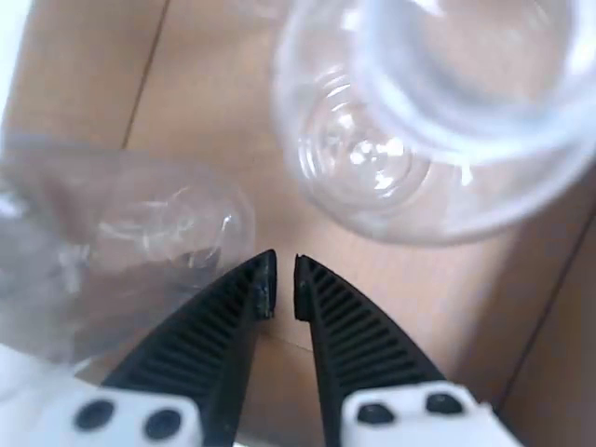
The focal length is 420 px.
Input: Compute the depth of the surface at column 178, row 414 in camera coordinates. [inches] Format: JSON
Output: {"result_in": 2.9}
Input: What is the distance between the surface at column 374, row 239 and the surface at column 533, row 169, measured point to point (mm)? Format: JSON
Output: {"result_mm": 61}
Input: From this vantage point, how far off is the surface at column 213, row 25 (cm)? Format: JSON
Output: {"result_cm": 16.1}
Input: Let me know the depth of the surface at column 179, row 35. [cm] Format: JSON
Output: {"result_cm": 16.1}
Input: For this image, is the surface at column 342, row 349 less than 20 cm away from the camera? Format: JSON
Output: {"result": true}
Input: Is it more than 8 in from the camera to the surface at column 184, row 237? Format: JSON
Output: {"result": false}
